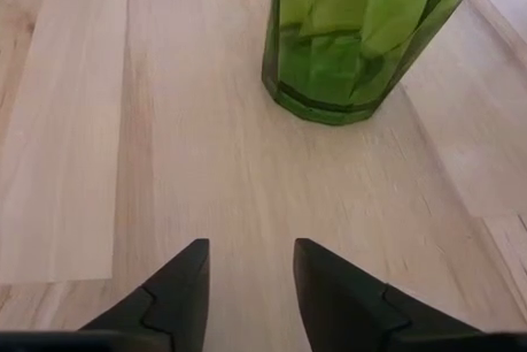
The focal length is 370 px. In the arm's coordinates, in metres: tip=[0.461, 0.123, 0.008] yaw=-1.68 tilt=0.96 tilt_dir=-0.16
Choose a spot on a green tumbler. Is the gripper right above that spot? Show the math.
Green tumbler: pixel (354, 27)
Spot straight below the gripper: (248, 278)
Offset right in the image ~ 0.034 m
Offset up in the image ~ 0.073 m
Image right, in the arm's axes = (cos(yaw), sin(yaw)) = (cos(-1.68), sin(-1.68)) = (-0.109, -0.994)
Image up, in the arm's axes = (-sin(yaw), cos(yaw)) = (0.994, -0.109)
Move = offset right * image right + offset up * image up = 0.034 * (-0.109, -0.994) + 0.073 * (0.994, -0.109) = (0.069, -0.042) m
Goal = tip + move = (0.461, 0.123) + (0.069, -0.042) = (0.530, 0.081) m
Length of the move = sqrt(0.069**2 + (-0.042)**2) = 0.081 m
Lined up (within 0.02 m)? 0.081 >= 0.02, so no
